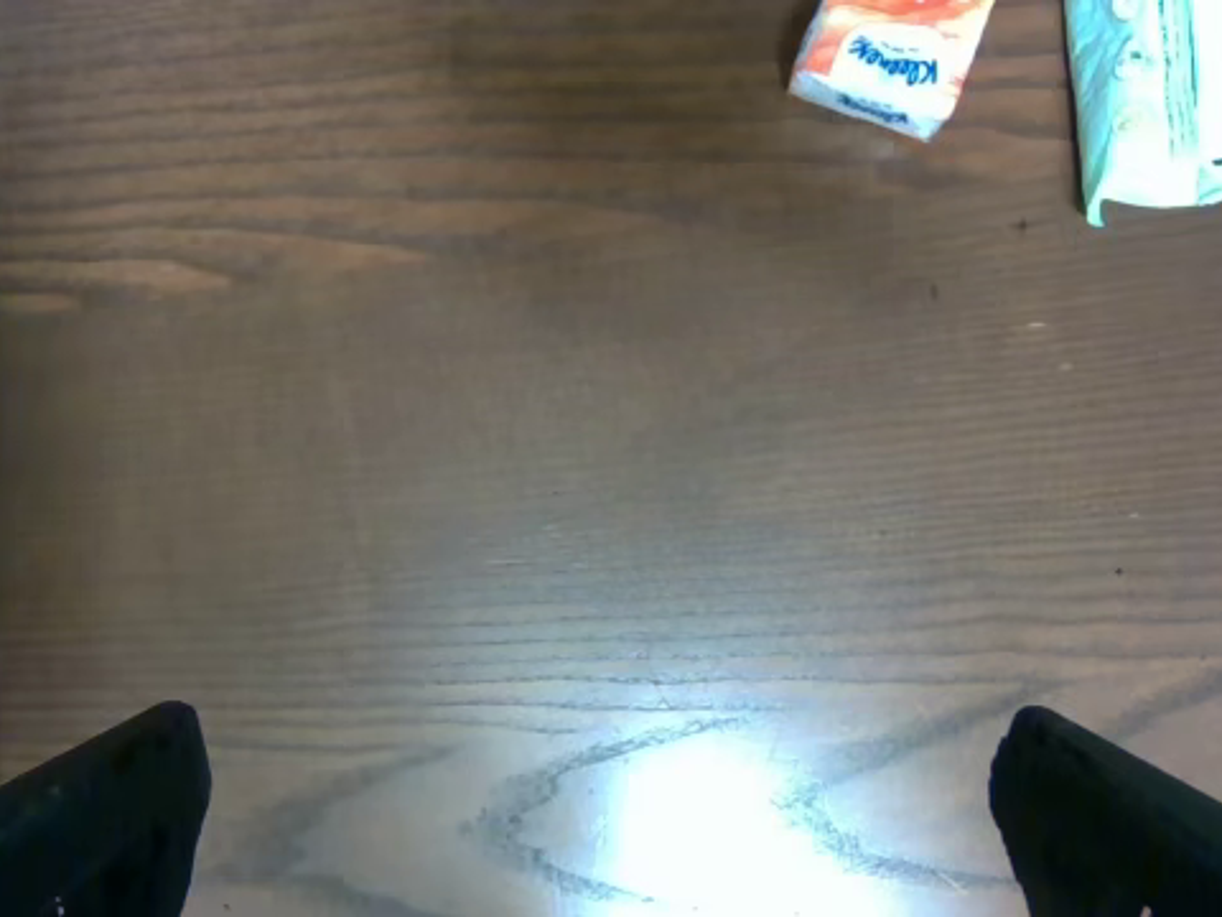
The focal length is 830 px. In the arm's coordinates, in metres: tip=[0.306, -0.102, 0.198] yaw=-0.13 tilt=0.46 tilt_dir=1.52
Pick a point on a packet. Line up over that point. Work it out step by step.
Packet: pixel (1195, 128)
Spot straight below the gripper: (613, 553)
Gap right in the picture ≈ 0.191 m
Gap up in the picture ≈ 0.147 m
Picture right, in the arm's axes = (cos(yaw), sin(yaw)) = (cos(-0.13), sin(-0.13)) = (0.992, -0.130)
Picture up, in the arm's axes = (-sin(yaw), cos(yaw)) = (0.130, 0.992)
Move = gap right * picture right + gap up * picture up = 0.191 * (0.992, -0.130) + 0.147 * (0.130, 0.992) = (0.209, 0.121) m
Goal = tip + move = (0.306, -0.102) + (0.209, 0.121) = (0.515, 0.019) m
Length of the move = sqrt(0.209^2 + 0.121^2) = 0.241 m
Lined up before the move (within 0.02 m)? 0.241 >= 0.02, so no
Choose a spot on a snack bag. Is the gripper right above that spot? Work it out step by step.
Snack bag: pixel (884, 59)
Spot straight below the gripper: (613, 553)
Gap right in the picture ≈ 0.086 m
Gap up in the picture ≈ 0.166 m
Picture right, in the arm's axes = (cos(yaw), sin(yaw)) = (cos(-0.13), sin(-0.13)) = (0.992, -0.130)
Picture up, in the arm's axes = (-sin(yaw), cos(yaw)) = (0.130, 0.992)
Move = gap right * picture right + gap up * picture up = 0.086 * (0.992, -0.130) + 0.166 * (0.130, 0.992) = (0.107, 0.153) m
Goal = tip + move = (0.306, -0.102) + (0.107, 0.153) = (0.413, 0.051) m
Length of the move = sqrt(0.107^2 + 0.153^2) = 0.187 m
Lined up (within 0.02 m)? 0.187 >= 0.02, so no
